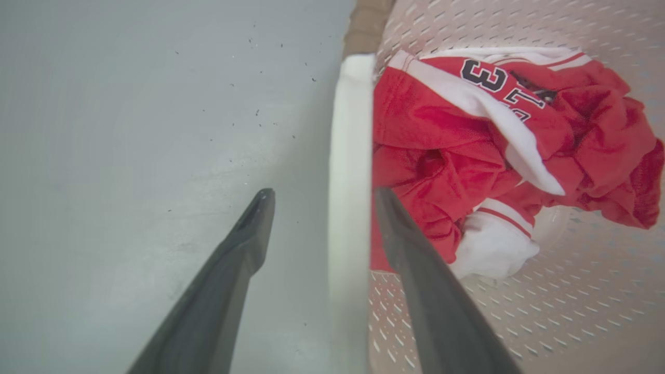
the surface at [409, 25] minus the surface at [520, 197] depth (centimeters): -4
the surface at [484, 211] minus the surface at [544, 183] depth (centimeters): 4
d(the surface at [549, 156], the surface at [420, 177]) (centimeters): 9
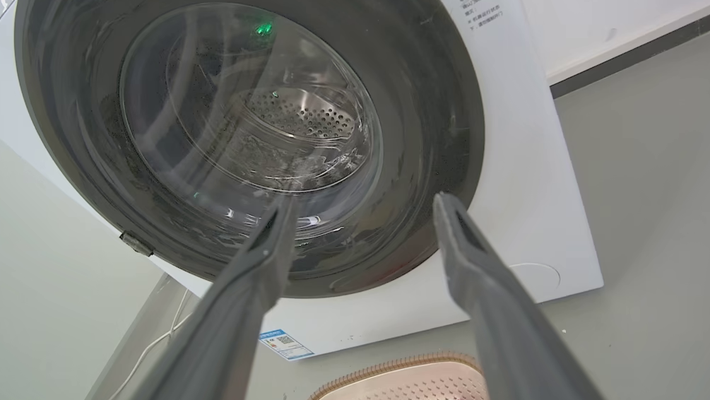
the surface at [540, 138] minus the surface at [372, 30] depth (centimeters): 8
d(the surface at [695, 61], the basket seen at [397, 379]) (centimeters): 96
